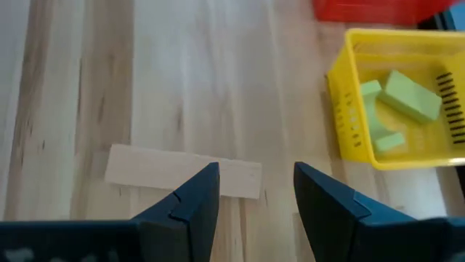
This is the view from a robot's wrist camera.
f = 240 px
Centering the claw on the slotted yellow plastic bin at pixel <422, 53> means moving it 17.0 cm right and 4.8 cm up.
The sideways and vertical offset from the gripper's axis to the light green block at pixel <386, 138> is 11.9 cm right and 2.0 cm down.
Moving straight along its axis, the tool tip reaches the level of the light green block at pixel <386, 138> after 9.1 cm.
